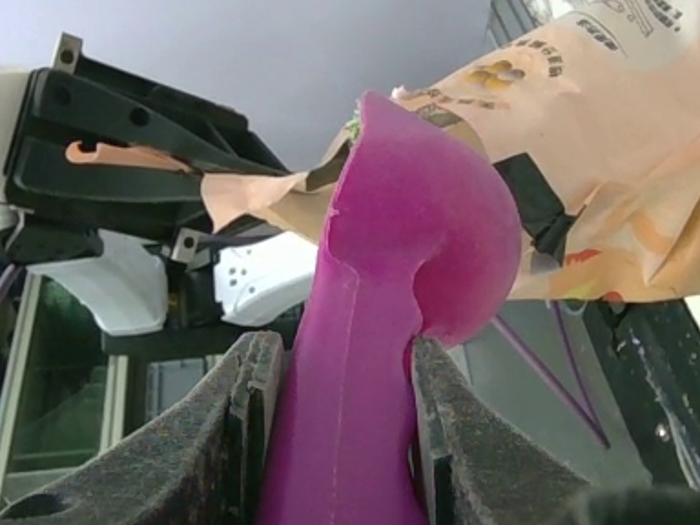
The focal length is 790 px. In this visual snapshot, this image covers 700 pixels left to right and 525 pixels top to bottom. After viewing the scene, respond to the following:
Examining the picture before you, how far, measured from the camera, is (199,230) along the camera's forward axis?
1.267 ft

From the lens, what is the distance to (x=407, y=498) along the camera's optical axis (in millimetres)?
104

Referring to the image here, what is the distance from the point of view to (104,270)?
1.852 feet

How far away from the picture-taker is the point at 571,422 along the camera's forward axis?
2.224 ft

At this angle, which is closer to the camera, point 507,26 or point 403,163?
point 403,163

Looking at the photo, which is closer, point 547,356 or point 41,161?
point 41,161

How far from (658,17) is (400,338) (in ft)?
0.622

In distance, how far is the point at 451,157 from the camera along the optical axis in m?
0.185

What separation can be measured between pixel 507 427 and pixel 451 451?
1.1 centimetres

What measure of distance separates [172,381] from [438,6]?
1.815 meters

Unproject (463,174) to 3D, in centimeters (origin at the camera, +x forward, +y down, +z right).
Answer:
(18.4, -2.1, 2.7)

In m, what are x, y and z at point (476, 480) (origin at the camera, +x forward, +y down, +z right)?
(0.078, 0.022, 0.013)

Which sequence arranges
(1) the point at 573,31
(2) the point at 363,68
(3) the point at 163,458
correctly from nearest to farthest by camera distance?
(3) the point at 163,458 < (1) the point at 573,31 < (2) the point at 363,68

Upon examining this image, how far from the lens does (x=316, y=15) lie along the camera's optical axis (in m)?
0.776

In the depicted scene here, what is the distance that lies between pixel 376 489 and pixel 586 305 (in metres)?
0.549

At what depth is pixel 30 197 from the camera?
0.343 meters

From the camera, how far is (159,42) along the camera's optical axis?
0.779 meters

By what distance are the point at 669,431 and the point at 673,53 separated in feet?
1.030

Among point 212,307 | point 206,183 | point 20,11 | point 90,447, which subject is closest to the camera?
point 206,183

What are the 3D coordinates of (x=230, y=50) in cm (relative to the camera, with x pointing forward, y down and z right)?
(79.3, -21.3, -11.9)

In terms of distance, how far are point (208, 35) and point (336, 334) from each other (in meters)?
0.698

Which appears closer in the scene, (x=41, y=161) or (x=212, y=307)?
(x=41, y=161)

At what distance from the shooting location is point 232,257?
2.254 feet
